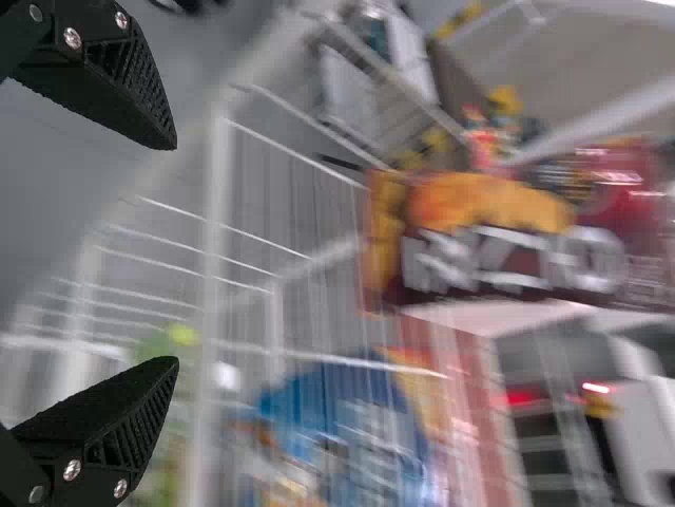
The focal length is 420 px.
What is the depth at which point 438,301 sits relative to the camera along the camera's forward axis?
1.081 feet

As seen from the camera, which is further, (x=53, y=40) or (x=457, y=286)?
(x=457, y=286)

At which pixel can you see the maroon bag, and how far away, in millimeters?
(506,238), 319 millimeters

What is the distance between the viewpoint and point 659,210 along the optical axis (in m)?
0.315

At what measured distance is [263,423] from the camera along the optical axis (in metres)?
0.417

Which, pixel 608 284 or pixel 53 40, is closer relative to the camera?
pixel 53 40

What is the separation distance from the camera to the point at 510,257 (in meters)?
0.315

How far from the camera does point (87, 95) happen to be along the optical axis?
0.118 meters

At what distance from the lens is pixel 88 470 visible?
97 mm

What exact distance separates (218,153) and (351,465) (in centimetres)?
28.3

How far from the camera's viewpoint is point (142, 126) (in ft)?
0.437

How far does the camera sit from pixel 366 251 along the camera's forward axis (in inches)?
14.97

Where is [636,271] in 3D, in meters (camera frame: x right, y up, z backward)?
(0.216, -0.015, -0.302)

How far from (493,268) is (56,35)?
0.963ft

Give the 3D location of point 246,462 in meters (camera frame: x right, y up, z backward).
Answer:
(-0.093, -0.204, -0.399)

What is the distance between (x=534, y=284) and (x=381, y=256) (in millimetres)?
125

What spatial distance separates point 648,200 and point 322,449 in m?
0.340
